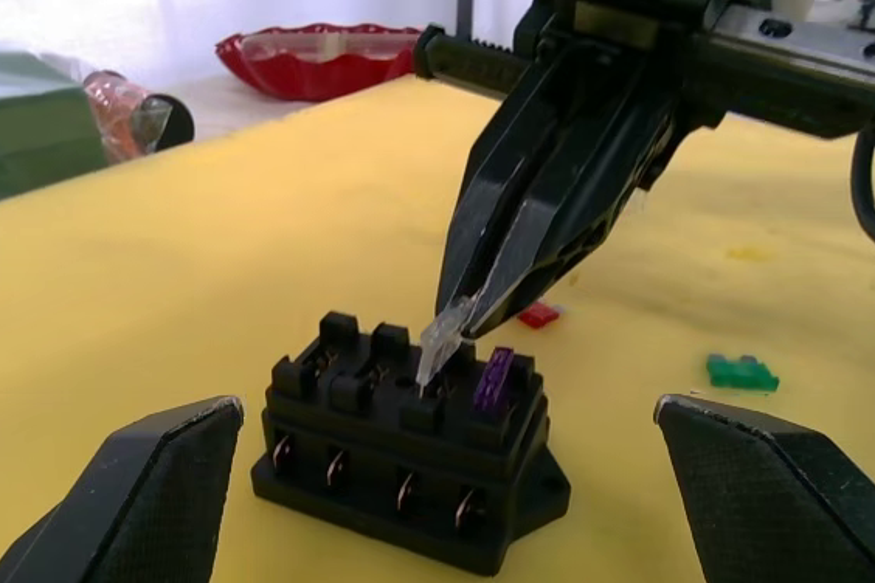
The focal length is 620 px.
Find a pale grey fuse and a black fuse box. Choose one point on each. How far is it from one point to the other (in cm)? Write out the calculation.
Pale grey fuse: pixel (439, 335), depth ~ 13.7 cm
Black fuse box: pixel (408, 461), depth ~ 13.8 cm
Difference across the image ~ 2.9 cm
Depth difference = 13.8 - 13.7 = 0.1 cm
Distance = sqrt(difference across the image**2 + depth difference**2) = sqrt(2.9**2 + 0.1**2) = 2.9 cm
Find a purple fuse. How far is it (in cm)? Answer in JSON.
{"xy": [492, 380], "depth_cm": 13.6}
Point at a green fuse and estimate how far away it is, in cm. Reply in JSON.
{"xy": [743, 371], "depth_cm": 18.6}
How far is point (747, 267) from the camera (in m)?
0.249
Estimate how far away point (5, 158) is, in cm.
36.4
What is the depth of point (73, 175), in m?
0.388
